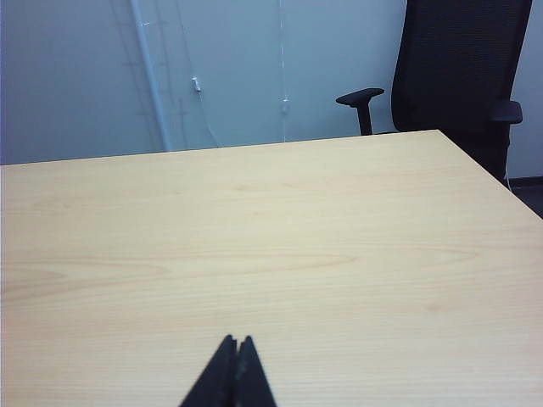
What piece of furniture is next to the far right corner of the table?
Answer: A black chair.
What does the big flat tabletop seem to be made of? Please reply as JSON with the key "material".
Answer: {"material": "wood"}
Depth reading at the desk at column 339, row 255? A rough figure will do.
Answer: ~394 millimetres.
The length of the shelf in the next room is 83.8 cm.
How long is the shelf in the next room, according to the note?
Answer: 83.8 cm
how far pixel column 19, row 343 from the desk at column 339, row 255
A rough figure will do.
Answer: ~297 millimetres.
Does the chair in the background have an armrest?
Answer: Yes, it does.
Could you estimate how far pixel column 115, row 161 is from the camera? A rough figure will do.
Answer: ~710 millimetres.
